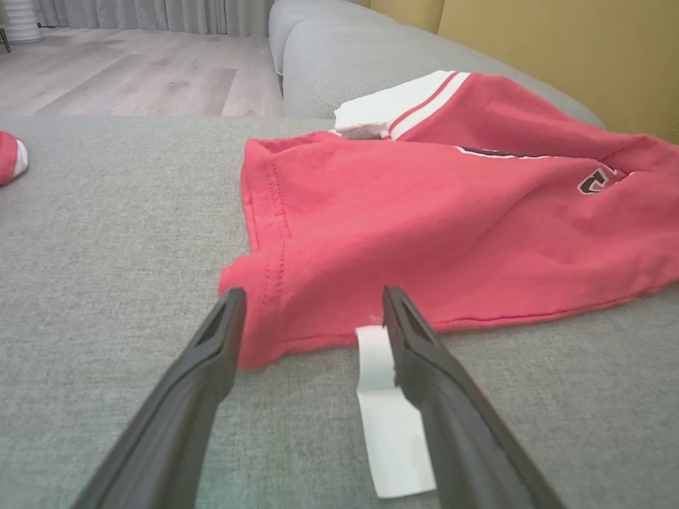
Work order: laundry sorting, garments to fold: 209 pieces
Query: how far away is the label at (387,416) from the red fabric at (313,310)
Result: 46 millimetres.
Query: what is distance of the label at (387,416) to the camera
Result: 118 millimetres.
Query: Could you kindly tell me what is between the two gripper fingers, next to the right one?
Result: A white strip, like a label.
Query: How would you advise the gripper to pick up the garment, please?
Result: Pinch a fold gently and lift slowly.
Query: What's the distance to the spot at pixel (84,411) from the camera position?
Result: 106 millimetres.
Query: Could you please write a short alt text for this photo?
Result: A gripper reaches towards a red garment lying on a grey upholstered surface.
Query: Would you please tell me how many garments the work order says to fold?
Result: 209 pieces
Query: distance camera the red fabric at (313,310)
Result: 134 millimetres.
